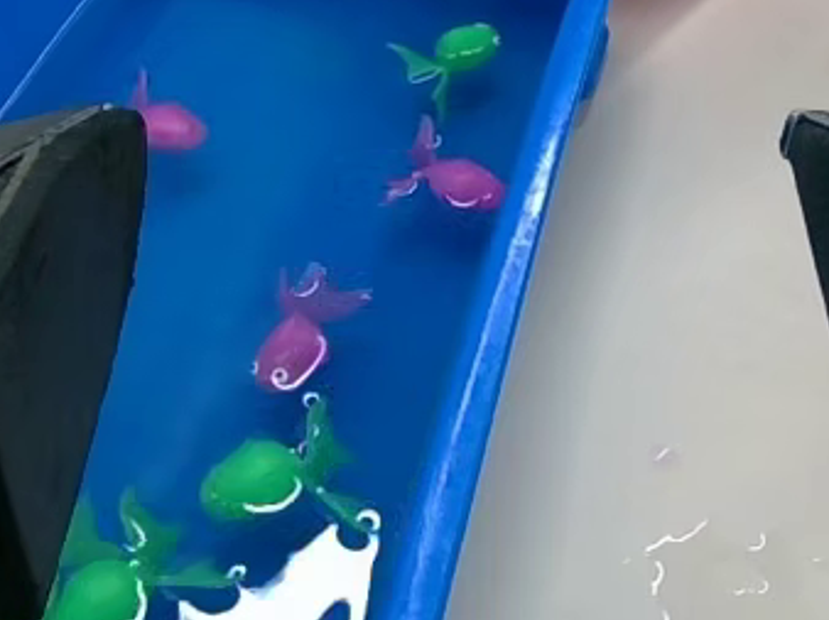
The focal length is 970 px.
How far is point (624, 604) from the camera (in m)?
0.227
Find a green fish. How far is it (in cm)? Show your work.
Pixel: (261, 476)
Opposite edges: (224, 519), (345, 464)
Size in the image = √((345 - 224)² + (519 - 464)²) = 133 px
Real size ≈ 3.2 cm
Depth = focal length · real size / size in the image = 970 · 3.2 / 133 = 23.3 cm
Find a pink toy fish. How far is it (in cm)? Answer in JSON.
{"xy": [295, 349], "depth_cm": 25.8}
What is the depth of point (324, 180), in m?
0.304
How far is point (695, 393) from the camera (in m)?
0.264
